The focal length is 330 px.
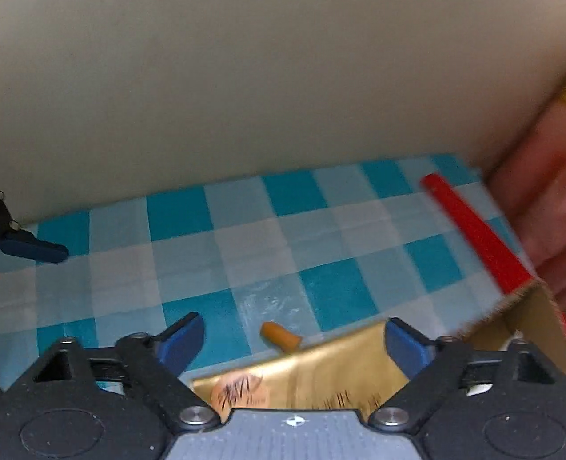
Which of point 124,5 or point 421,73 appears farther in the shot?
point 421,73

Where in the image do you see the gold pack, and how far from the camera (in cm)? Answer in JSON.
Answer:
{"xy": [307, 378], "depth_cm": 16.9}

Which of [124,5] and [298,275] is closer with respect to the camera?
[124,5]

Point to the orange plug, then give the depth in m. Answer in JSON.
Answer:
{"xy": [280, 335], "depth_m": 0.231}

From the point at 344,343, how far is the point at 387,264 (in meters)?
0.130

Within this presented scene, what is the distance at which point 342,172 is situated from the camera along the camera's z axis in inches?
13.76

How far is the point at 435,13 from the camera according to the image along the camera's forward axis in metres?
0.211

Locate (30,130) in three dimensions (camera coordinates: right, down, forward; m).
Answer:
(-0.186, -0.075, 0.183)

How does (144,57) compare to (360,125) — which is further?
(360,125)

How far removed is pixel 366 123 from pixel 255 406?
274mm

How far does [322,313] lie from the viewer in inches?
10.17

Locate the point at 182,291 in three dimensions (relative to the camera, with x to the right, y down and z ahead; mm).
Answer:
(-79, 48, 248)

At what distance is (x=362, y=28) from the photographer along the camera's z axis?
0.705 feet

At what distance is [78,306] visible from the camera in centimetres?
22.2

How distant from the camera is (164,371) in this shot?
71mm

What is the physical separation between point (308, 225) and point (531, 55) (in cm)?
34.7

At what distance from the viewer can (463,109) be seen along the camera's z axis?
337 mm

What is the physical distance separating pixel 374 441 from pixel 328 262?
23.9cm

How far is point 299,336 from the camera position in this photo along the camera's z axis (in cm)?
23.2
